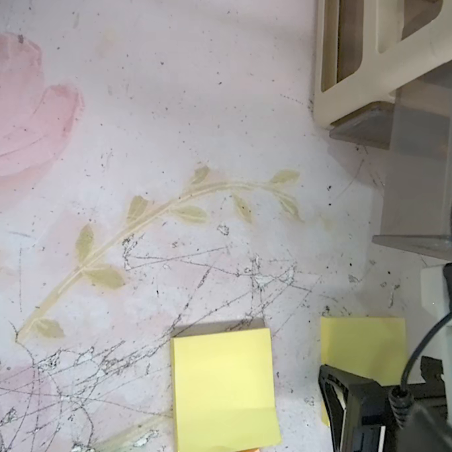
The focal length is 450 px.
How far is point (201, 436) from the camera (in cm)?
31.5
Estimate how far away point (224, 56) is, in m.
0.380
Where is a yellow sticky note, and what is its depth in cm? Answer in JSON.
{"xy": [225, 388], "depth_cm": 32.6}
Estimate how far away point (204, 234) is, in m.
0.351
